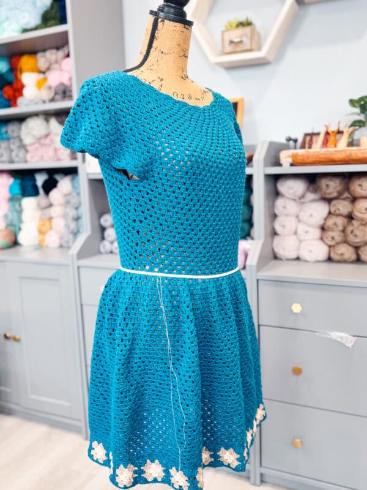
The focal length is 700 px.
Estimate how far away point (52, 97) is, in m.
2.461
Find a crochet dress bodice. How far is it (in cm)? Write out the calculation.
Pixel: (166, 173)
Edges: (107, 74), (222, 271)
Span in the image = sqrt((222 - 107)^2 + (271 - 74)^2) = 228 px
Real span ≈ 45.5 cm
Distance = focal length * real span / span in the image = 700 * 45.5 / 228 = 139.7 cm
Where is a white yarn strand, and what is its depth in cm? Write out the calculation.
Pixel: (171, 371)
Edges: (158, 275), (180, 468)
Span in the image = sqrt((180 - 158)^2 + (468 - 275)^2) = 194 px
Real span ≈ 38.9 cm
Distance = focal length * real span / span in the image = 700 * 38.9 / 194 = 140.4 cm
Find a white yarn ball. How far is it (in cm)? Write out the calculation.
Pixel: (292, 185)
Edges: (276, 186), (308, 185)
Span in the image = sqrt((308 - 276)^2 + (186 - 185)^2) = 32 px
Real span ≈ 9.6 cm
Distance = focal length * real span / span in the image = 700 * 9.6 / 32 = 210.0 cm
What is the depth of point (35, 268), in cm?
240.8
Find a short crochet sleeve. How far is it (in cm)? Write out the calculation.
Pixel: (88, 121)
Edges: (85, 152), (92, 78)
Span in the image = sqrt((92 - 85)^2 + (152 - 78)^2) = 74 px
Real span ≈ 14.3 cm
Distance = focal length * real span / span in the image = 700 * 14.3 / 74 = 135.3 cm
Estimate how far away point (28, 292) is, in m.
2.454
